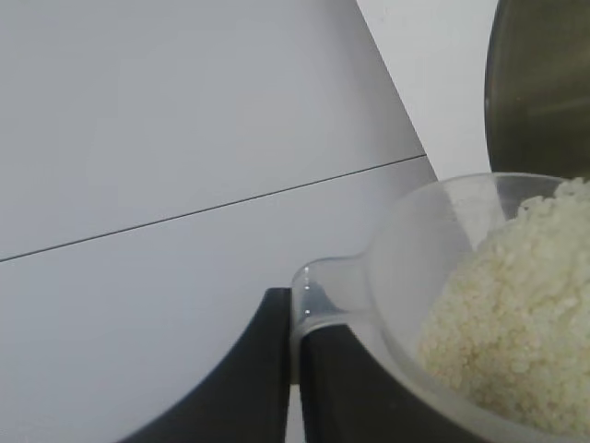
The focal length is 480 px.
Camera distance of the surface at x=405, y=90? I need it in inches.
roughly 19 inches

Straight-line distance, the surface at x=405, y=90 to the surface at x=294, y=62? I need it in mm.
roughly 147 millimetres

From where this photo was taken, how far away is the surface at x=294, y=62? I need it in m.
roughly 0.55 metres

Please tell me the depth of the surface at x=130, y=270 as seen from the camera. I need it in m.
roughly 0.46 metres

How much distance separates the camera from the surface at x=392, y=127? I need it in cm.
roughly 55 centimetres

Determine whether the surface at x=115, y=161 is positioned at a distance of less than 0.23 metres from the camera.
no

